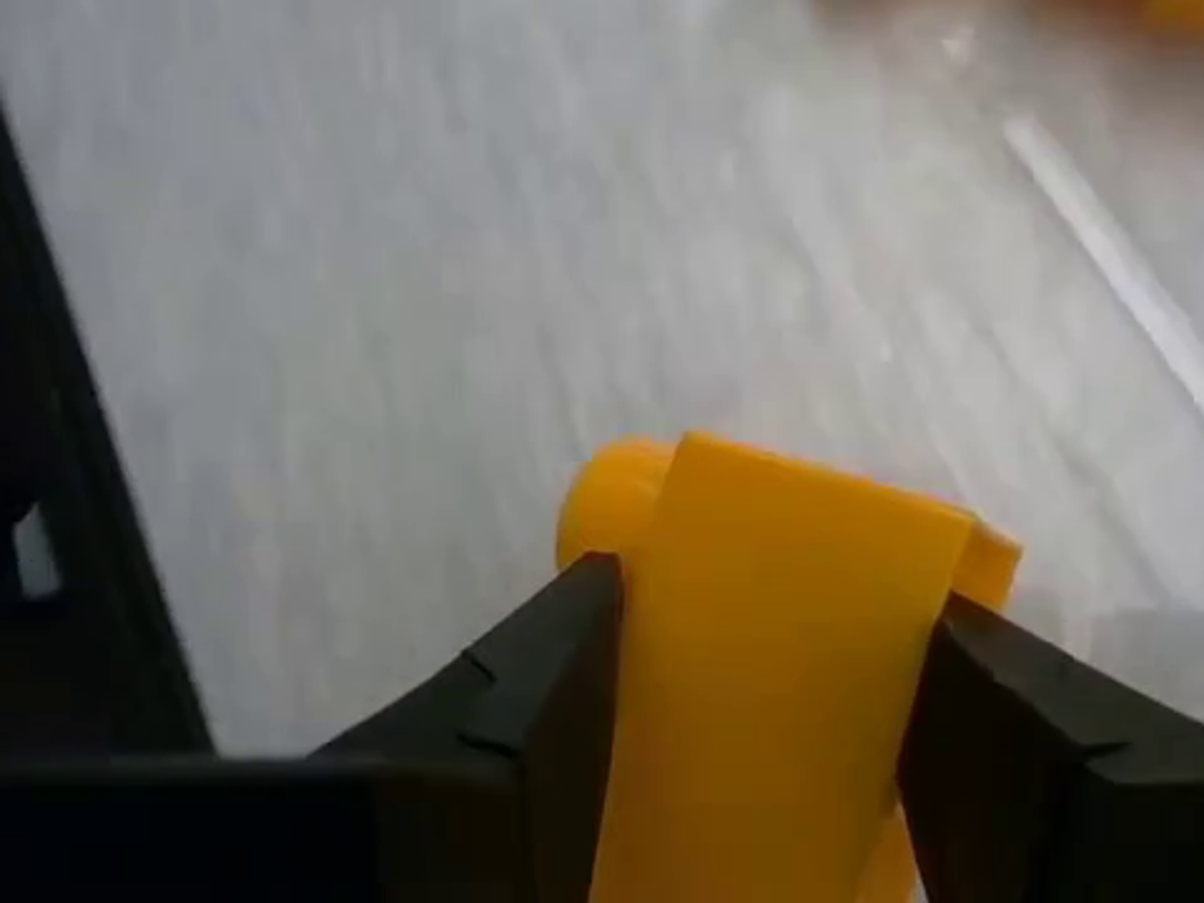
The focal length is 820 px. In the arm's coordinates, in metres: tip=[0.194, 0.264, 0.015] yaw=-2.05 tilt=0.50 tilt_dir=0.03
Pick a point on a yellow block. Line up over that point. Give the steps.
Yellow block: at (798, 560)
Where the gripper would land: (748, 587)
Gap right in the picture ≈ 0.009 m
Gap up in the picture ≈ 0.005 m
Picture right, in the arm's axes = (cos(yaw), sin(yaw)) = (cos(-2.05), sin(-2.05)) = (-0.461, -0.887)
Picture up, in the arm's axes = (-sin(yaw), cos(yaw)) = (0.887, -0.461)
Move = gap right × picture right + gap up × picture up = 0.009 × (-0.461, -0.887) + 0.005 × (0.887, -0.461) = (0.000, -0.010) m
New position = tip + move = (0.194, 0.264) + (0.000, -0.010) = (0.194, 0.254) m
Distance to move = √(0.000² + (-0.010)²) = 0.010 m
Already lined up (within 0.02 m)? 0.010 < 0.02, so yes
